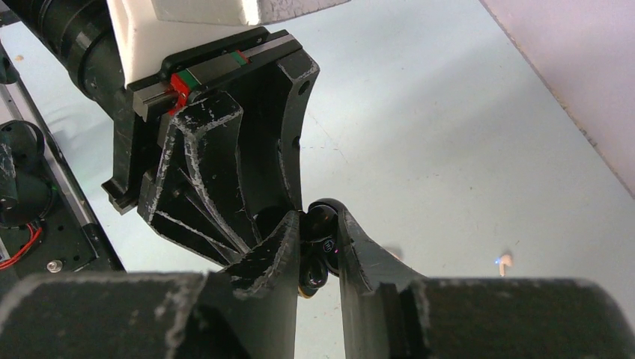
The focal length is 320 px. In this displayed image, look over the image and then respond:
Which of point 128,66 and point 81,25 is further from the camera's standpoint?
point 81,25

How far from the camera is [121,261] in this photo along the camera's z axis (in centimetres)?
38.1

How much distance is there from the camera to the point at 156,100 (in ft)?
0.341

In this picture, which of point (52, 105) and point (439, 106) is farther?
point (439, 106)

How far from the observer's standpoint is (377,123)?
0.485 metres

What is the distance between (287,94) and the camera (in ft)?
0.439

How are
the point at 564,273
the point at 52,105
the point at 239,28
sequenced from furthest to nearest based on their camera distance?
the point at 564,273, the point at 52,105, the point at 239,28

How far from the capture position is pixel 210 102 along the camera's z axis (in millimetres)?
106

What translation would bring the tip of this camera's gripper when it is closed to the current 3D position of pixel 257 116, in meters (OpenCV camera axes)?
(-0.029, -0.048, 0.002)

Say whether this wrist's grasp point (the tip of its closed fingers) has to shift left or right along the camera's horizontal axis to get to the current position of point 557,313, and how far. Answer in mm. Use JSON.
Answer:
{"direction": "right", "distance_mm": 24}

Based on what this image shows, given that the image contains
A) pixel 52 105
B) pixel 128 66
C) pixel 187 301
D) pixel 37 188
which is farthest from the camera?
pixel 52 105

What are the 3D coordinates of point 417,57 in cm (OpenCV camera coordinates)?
(16.0, -20.5, 52.9)

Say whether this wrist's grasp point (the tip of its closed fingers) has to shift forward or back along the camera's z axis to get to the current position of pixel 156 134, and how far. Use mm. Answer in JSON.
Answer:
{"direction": "back", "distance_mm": 21}

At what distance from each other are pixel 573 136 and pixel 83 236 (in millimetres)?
747

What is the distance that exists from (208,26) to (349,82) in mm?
407

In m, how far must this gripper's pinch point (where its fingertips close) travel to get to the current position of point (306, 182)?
0.294

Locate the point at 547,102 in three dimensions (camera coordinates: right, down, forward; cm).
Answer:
(39.6, -13.8, 55.7)

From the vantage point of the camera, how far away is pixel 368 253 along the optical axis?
93 mm

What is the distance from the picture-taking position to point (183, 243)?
0.171 metres

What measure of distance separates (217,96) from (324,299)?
0.353 meters

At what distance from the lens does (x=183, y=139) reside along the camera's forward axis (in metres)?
0.109

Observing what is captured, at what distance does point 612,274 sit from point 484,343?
2.127ft

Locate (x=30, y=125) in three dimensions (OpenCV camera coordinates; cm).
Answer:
(-34.0, -6.5, 37.3)

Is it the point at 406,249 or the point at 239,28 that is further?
the point at 406,249

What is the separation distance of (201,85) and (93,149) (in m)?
0.387

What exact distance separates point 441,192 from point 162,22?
448 mm

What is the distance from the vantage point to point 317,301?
1.337 feet
